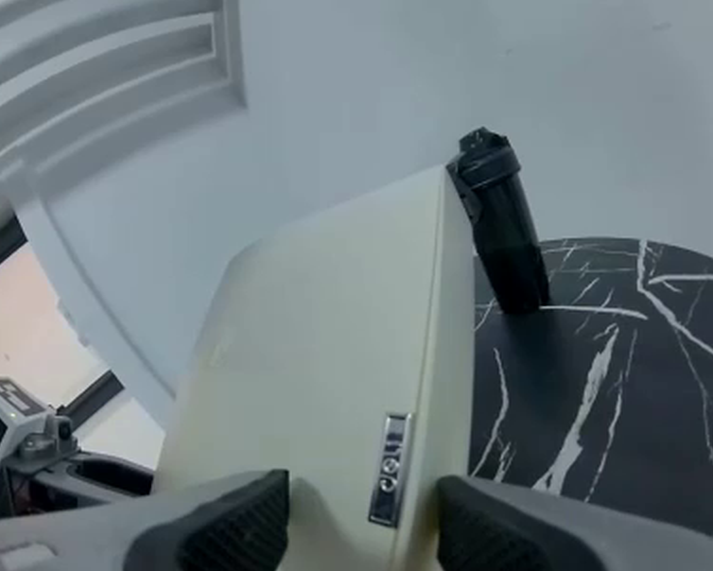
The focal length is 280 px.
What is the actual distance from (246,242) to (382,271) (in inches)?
47.35

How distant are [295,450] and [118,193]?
4.457 feet

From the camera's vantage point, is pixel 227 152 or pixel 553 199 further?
pixel 227 152

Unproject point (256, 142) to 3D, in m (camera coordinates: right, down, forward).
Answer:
(-0.477, -0.704, 1.311)

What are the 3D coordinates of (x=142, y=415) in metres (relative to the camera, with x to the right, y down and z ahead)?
(-1.027, 0.581, 1.073)

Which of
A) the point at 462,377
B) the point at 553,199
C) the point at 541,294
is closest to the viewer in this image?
the point at 462,377

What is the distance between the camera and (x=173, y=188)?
3.584ft

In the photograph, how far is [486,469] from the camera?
17.8cm

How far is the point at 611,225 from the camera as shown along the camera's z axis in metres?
0.552

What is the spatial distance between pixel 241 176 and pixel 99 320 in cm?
84.8

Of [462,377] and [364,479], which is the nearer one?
[364,479]

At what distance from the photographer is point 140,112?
1048 mm

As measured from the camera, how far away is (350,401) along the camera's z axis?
11.3 cm

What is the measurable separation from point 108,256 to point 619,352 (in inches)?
55.72

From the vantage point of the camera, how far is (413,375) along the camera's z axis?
0.108 meters

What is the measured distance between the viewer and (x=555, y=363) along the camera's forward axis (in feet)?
0.766

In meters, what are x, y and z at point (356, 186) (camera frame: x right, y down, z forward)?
(0.000, -0.387, 1.105)

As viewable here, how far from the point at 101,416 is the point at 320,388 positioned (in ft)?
5.093

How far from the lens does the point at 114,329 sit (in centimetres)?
86.5

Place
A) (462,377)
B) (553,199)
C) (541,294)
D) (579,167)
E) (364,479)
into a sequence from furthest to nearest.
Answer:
(553,199), (579,167), (541,294), (462,377), (364,479)

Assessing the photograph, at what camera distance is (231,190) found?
4.009ft

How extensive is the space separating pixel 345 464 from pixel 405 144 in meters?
0.928
